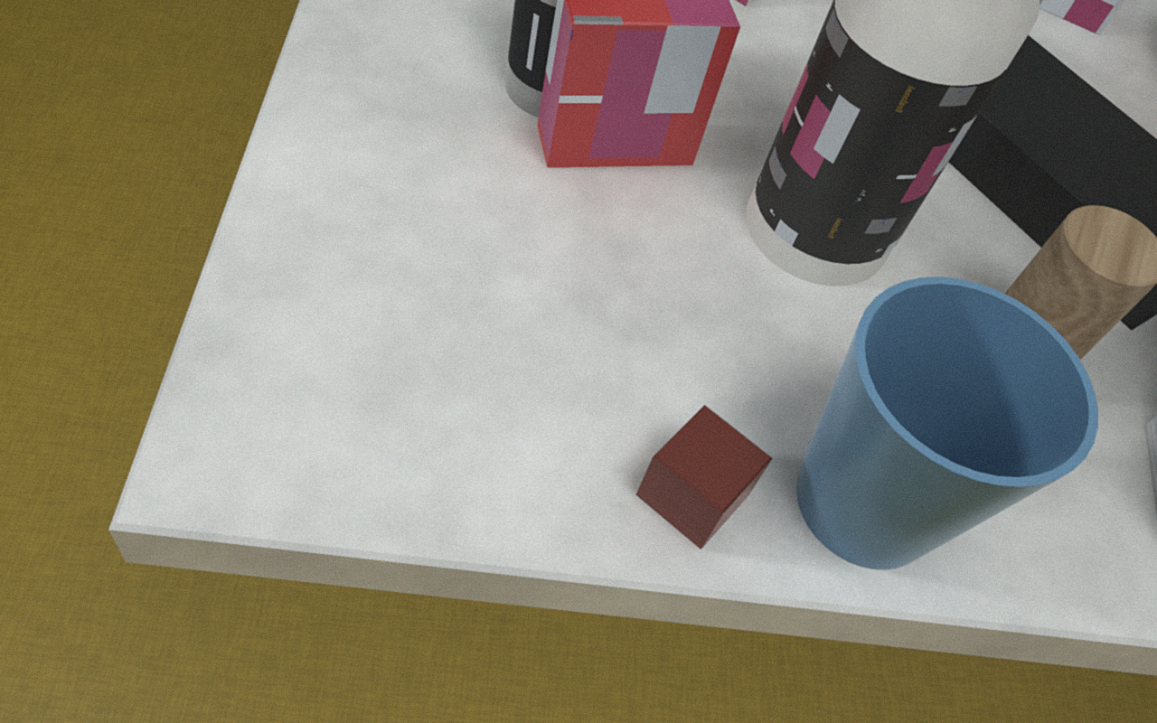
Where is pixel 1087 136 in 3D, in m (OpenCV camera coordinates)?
(0.240, -0.106, 0.466)

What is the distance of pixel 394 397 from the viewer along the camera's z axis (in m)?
0.363

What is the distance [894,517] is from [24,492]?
974 mm

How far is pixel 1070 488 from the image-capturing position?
0.388 metres

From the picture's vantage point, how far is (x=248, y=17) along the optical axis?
1.488m

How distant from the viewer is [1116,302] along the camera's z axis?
1.181ft

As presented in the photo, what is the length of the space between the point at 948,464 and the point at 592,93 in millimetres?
218

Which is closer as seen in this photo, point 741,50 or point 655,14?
point 655,14

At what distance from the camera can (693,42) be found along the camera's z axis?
0.400 m

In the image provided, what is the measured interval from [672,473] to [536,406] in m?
0.066

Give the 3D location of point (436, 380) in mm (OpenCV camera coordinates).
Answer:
(-53, 7, 370)

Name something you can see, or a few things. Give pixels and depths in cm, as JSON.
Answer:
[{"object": "cup", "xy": [953, 401], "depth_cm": 35.1}, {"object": "cylinder", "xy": [1089, 274], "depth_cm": 35.6}]

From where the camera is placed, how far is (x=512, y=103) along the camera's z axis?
465 mm

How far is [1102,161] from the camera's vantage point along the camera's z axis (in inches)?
17.99

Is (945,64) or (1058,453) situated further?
(945,64)

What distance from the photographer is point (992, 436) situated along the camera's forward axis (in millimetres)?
340

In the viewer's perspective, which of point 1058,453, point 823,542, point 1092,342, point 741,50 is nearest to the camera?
point 1058,453

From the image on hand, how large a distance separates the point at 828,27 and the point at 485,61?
0.596 ft
